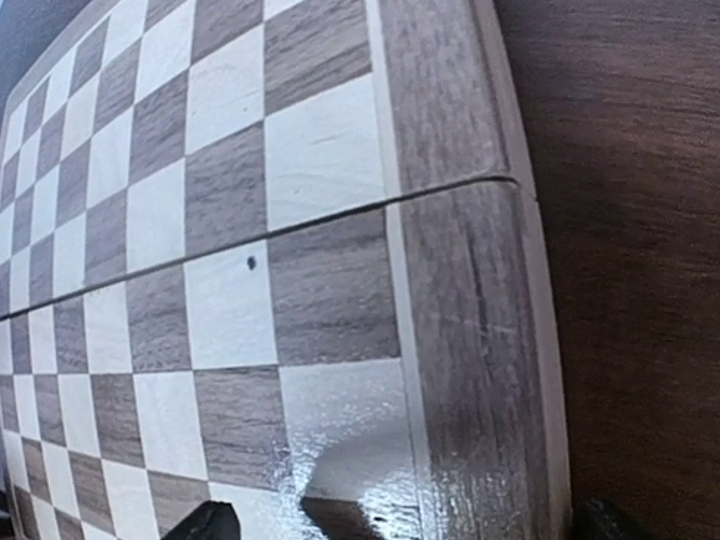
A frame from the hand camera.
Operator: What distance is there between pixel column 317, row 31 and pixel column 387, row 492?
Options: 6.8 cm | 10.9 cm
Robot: 10.9 cm
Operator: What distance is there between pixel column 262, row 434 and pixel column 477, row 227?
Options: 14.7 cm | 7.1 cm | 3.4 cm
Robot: 7.1 cm
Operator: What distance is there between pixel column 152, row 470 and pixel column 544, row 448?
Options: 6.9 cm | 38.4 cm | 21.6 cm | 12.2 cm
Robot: 12.2 cm
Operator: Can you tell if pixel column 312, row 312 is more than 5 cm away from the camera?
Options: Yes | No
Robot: Yes
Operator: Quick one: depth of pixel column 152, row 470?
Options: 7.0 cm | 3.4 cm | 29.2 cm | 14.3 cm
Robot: 14.3 cm
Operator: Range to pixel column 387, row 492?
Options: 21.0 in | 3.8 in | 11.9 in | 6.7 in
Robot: 3.8 in
